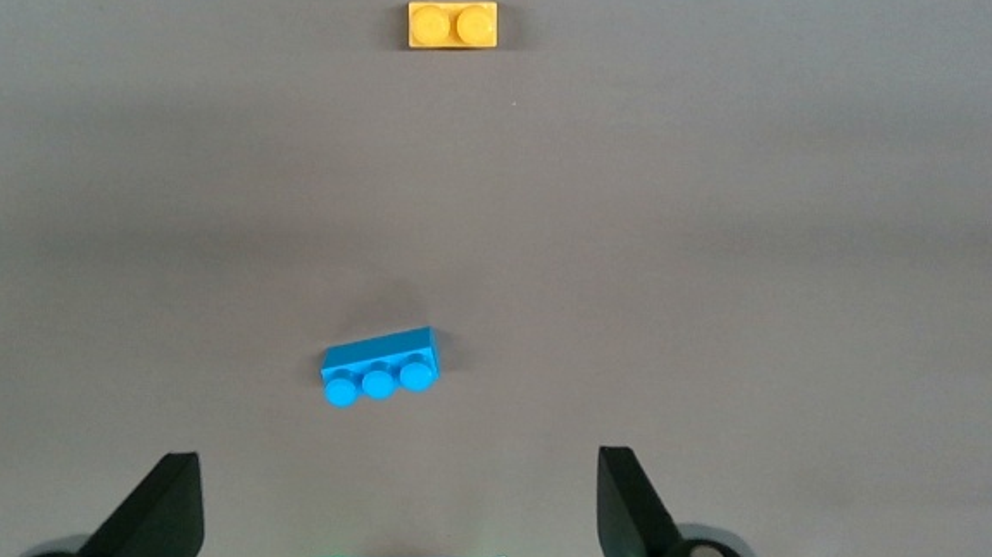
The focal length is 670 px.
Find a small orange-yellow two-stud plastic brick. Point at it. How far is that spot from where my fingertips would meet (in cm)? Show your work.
Where the fingertips would meet: at (403, 461), depth ≈ 16.4 cm
Small orange-yellow two-stud plastic brick: at (437, 25), depth ≈ 46.5 cm
Forward = object depth − fingertip depth = 46.5 − 16.4 = 30.1 cm
Right of the fingertips ≈ 0.5 cm
Down from the fingertips ≈ -19.0 cm
Total distance = √(forward² + right² + down²) = √(30.1² + 0.5² + (-19.0)²) = 35.6 cm
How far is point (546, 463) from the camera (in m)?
0.639
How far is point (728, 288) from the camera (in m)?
0.584
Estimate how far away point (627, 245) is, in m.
0.570
